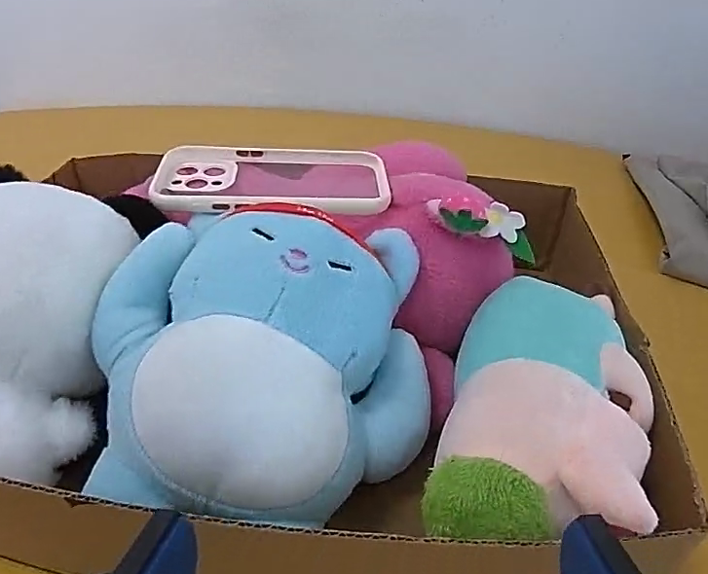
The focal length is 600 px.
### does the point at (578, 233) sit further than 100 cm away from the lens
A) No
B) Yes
A) No

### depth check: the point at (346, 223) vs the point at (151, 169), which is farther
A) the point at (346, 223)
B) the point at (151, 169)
B) the point at (151, 169)

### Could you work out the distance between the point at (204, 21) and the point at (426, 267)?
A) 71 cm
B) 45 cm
A) 71 cm

